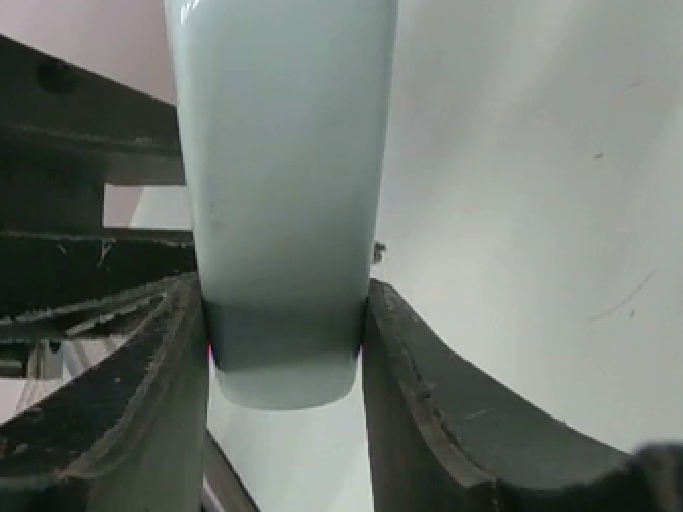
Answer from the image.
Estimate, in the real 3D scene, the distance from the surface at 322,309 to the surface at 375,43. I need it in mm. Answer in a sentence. The surface at 322,309 and the surface at 375,43 sit about 51 millimeters from each other.
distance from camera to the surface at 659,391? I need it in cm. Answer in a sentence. Along the camera's viewing axis, the surface at 659,391 is 24.9 centimeters out.
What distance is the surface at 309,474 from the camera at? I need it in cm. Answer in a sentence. The surface at 309,474 sits 36.4 centimeters from the camera.
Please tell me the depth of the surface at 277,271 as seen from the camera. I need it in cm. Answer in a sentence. The range from the camera to the surface at 277,271 is 12.6 centimeters.
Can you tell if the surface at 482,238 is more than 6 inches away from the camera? Yes.
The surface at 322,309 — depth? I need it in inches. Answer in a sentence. The depth of the surface at 322,309 is 5.3 inches.
